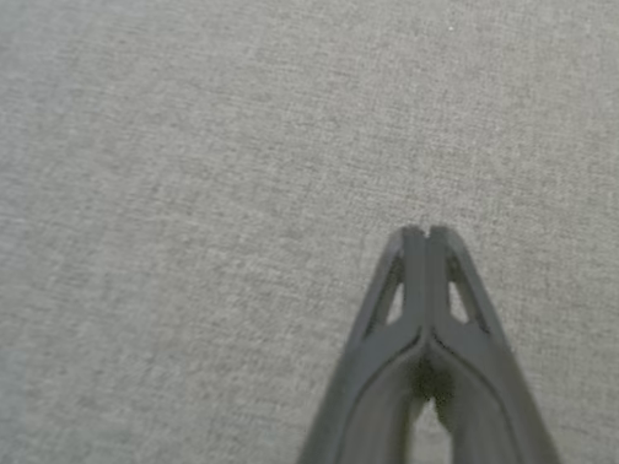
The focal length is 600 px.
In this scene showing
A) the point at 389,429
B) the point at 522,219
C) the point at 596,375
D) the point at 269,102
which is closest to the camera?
the point at 389,429

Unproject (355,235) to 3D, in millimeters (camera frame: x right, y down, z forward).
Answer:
(11, 1, 147)

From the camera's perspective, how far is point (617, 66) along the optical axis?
178 millimetres

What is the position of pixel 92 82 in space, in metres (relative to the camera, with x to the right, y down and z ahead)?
(-0.059, -0.042, 0.178)

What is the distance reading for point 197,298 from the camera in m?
0.14

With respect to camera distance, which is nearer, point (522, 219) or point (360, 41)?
point (522, 219)

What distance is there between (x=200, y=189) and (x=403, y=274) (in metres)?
0.08

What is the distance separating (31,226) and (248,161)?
0.05m

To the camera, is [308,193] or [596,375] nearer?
[596,375]

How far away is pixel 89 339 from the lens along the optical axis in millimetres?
138

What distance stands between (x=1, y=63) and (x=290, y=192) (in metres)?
0.10

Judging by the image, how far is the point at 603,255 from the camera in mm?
141

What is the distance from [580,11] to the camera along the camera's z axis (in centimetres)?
19.6

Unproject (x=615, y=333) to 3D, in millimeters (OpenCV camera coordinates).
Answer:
(71, 24, 131)

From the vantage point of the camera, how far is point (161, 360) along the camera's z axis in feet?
0.44

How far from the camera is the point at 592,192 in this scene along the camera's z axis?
15.1 centimetres

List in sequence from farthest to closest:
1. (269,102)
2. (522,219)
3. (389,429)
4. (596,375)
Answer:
(269,102) → (522,219) → (596,375) → (389,429)

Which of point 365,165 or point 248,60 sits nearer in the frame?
point 365,165

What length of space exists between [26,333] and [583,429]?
0.12 metres

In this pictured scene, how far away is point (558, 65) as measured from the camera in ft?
0.59

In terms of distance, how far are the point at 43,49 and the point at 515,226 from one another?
0.473 ft

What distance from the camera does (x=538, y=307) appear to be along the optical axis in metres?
0.14

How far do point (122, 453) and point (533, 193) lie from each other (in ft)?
0.36
